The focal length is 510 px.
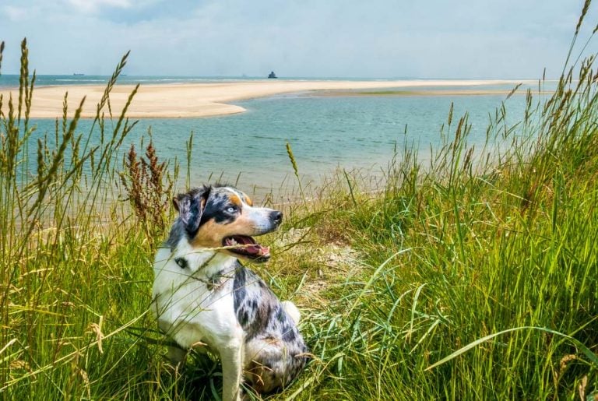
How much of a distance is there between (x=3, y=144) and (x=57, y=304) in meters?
0.66

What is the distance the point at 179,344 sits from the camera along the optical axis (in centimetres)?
271

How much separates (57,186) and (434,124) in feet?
69.4

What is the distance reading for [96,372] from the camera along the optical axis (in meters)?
2.29

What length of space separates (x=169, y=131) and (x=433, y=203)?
1450 centimetres

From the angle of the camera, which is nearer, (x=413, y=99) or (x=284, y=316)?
(x=284, y=316)

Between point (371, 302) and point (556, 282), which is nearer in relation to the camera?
point (556, 282)

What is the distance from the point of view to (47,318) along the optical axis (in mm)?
2244

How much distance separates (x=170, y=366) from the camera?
255cm

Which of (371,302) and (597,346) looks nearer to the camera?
(597,346)

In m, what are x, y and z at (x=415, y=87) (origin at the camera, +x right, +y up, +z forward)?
(15.87, 15.39, 69.75)

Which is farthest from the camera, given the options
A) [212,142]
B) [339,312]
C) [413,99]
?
[413,99]

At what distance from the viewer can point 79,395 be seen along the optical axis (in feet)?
6.77

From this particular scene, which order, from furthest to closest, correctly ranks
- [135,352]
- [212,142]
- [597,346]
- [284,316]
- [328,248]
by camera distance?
[212,142] > [328,248] > [284,316] > [135,352] > [597,346]

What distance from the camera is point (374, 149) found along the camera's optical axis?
49.2 ft

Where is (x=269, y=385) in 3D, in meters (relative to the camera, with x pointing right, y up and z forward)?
(-0.17, -1.08, 2.97)

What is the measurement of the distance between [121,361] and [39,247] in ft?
2.28

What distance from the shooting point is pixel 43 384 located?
6.51 feet

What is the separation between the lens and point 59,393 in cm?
204

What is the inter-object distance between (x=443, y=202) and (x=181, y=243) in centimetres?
250

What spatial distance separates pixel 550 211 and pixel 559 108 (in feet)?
2.00

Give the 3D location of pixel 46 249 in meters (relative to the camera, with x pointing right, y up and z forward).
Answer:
(-1.26, -0.24, 2.55)

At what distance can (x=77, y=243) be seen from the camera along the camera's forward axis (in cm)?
273
